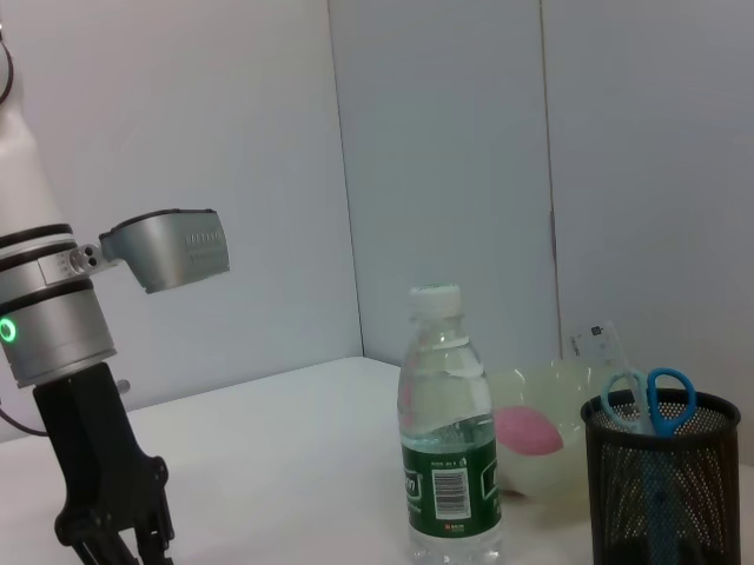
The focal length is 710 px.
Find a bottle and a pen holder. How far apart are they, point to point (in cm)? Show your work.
Bottle: at (448, 436), depth: about 42.5 cm
Pen holder: at (659, 483), depth: about 37.3 cm
Gap in the image plane: about 10.5 cm
Depth gap = 42.5 - 37.3 = 5.2 cm
Distance = sqrt(gap in the image plane^2 + depth gap^2) = sqrt(10.5^2 + 5.2^2) = 11.7 cm
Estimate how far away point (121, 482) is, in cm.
41.6
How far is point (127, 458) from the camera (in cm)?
42.1
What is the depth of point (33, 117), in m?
0.784
